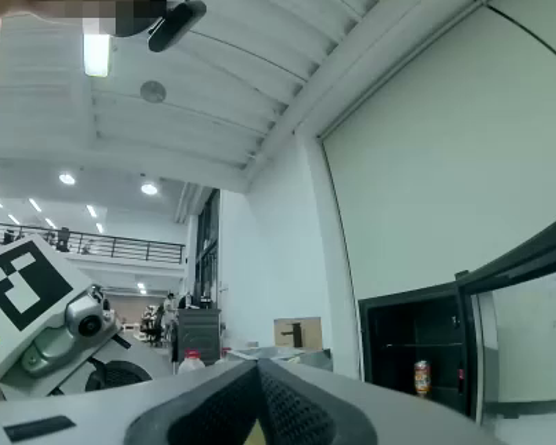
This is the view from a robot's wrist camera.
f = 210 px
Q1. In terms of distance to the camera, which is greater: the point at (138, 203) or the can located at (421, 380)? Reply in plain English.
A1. The point at (138, 203).

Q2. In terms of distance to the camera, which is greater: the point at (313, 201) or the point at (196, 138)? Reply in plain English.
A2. The point at (196, 138).

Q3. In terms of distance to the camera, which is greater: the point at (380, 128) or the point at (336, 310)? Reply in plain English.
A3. The point at (380, 128).

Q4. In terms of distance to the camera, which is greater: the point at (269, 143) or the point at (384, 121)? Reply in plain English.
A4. The point at (269, 143).

